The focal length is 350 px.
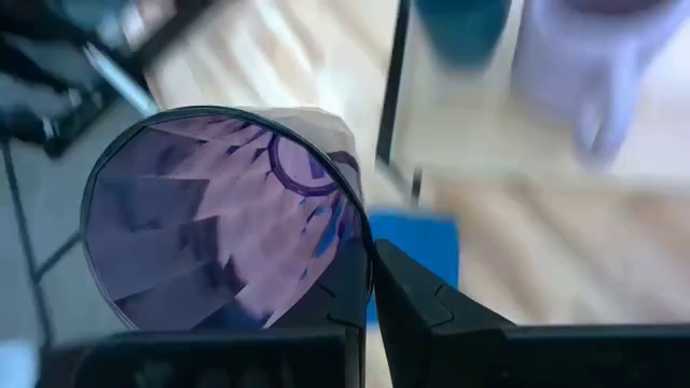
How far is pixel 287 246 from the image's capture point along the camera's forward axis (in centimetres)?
15.5

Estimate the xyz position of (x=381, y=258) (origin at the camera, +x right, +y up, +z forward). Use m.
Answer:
(0.010, -0.017, 0.091)

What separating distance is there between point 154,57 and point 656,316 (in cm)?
88.1

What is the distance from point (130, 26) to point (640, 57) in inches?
35.64

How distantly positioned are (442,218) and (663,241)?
22.3 centimetres

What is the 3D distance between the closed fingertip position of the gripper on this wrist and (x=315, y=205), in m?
0.06

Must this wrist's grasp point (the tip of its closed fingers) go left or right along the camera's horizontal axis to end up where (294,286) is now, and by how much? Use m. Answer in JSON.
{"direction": "left", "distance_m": 0.031}

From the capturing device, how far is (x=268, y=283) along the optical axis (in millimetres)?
147

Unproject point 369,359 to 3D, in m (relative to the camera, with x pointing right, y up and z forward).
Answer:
(0.033, -0.209, 0.442)

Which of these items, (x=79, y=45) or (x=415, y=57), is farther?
(x=79, y=45)

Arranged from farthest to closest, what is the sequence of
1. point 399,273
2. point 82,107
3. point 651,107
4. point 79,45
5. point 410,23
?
point 82,107, point 79,45, point 410,23, point 651,107, point 399,273

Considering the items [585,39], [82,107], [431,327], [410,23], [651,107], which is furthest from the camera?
[82,107]

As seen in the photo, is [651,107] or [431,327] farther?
[651,107]

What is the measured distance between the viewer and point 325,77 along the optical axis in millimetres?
558

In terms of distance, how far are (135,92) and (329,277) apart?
0.74 m

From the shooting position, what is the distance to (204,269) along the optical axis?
14.3 cm

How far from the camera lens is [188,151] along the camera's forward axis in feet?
0.43

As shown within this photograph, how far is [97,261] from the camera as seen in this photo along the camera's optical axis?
11.5cm

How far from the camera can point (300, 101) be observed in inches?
22.26

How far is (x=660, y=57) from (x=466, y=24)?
0.17 metres

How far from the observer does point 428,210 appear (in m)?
0.46

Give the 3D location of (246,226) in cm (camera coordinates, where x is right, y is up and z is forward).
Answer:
(-4.3, -1.5, 15.6)

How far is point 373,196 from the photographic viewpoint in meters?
0.49

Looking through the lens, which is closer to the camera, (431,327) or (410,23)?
(431,327)

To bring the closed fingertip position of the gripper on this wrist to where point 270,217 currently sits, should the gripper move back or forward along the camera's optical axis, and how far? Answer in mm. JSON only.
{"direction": "forward", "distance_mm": 50}

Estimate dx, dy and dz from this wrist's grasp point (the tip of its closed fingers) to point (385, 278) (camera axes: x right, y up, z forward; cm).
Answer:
(0.0, -0.3, -2.2)

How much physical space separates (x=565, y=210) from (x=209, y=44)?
0.66 meters
